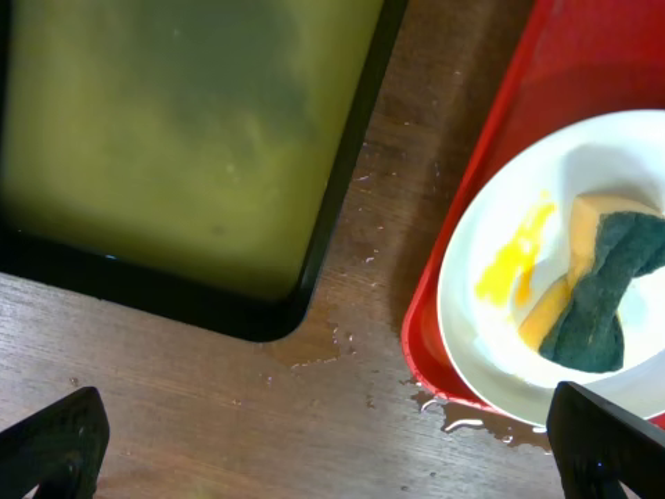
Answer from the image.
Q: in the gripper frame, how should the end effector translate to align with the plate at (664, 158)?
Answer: right 0.177 meters / up 0.012 meters
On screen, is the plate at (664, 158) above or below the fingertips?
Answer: above
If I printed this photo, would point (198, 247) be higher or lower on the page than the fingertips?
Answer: higher
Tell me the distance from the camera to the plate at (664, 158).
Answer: ~0.236 meters
